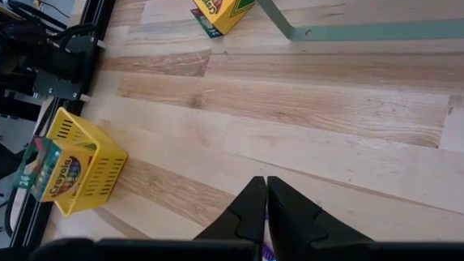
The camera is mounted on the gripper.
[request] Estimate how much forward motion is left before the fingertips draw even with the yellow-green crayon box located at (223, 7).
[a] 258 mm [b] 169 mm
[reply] [a] 258 mm
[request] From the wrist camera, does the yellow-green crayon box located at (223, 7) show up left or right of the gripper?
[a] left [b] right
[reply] [a] left
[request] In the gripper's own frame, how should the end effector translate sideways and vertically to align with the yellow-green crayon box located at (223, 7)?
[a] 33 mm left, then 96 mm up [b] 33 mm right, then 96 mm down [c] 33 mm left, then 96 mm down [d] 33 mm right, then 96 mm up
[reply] [a] 33 mm left, then 96 mm up
